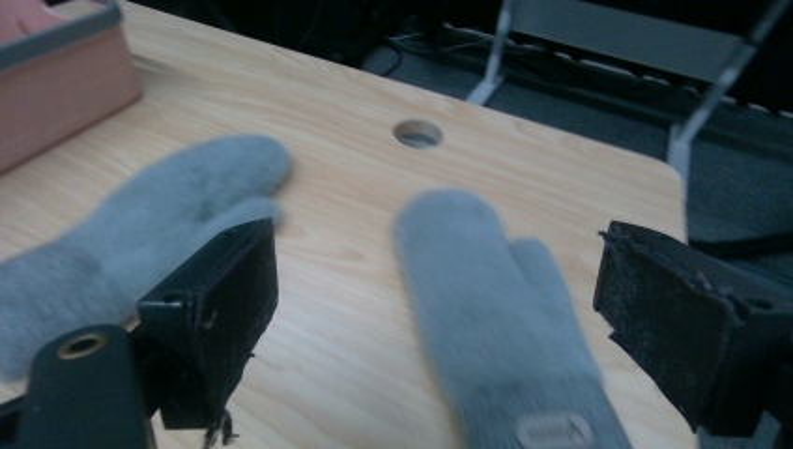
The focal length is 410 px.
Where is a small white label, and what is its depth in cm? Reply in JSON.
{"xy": [558, 429], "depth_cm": 19.3}
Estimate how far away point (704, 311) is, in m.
0.065
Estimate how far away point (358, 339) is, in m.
0.251
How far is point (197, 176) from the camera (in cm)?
29.3
